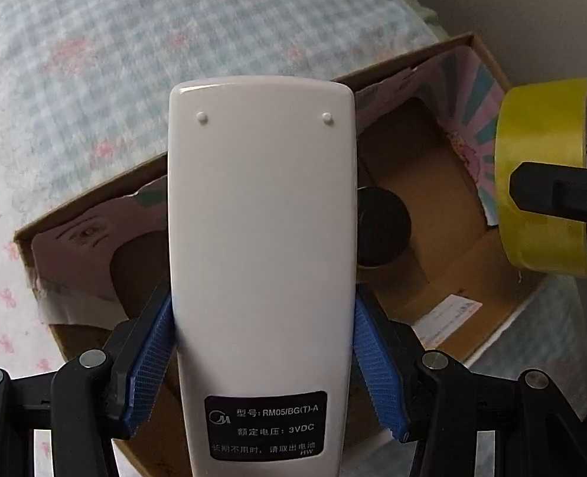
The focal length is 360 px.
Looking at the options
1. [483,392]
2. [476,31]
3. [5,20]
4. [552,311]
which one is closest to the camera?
[483,392]

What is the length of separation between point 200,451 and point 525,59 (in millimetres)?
573

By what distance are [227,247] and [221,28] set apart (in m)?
0.25

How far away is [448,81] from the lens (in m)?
0.25

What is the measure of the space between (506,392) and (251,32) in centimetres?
30.7

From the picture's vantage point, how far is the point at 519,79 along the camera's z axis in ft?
1.42

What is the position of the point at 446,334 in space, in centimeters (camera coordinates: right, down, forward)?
(9.4, 6.0, 20.5)

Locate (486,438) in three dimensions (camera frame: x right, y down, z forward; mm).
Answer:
(189, 199, 280)

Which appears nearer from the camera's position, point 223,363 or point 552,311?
point 223,363

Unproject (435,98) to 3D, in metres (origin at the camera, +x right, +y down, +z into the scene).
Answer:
(0.123, -0.116, 0.277)

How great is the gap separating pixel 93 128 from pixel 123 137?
2.7 centimetres

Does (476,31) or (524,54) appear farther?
(476,31)

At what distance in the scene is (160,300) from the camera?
103 mm

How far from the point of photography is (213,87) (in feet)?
0.31

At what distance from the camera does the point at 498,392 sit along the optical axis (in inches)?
2.92

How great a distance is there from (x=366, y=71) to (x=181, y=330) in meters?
0.16

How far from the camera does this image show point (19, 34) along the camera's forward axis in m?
0.22

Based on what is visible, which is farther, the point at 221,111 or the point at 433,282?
the point at 433,282

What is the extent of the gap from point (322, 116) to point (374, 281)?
197mm

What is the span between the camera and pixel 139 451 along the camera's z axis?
0.482ft

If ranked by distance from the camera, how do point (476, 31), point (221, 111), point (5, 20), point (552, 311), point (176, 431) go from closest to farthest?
point (221, 111) < point (176, 431) < point (5, 20) < point (552, 311) < point (476, 31)

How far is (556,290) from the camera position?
315 mm

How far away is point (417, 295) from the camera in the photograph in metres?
0.26
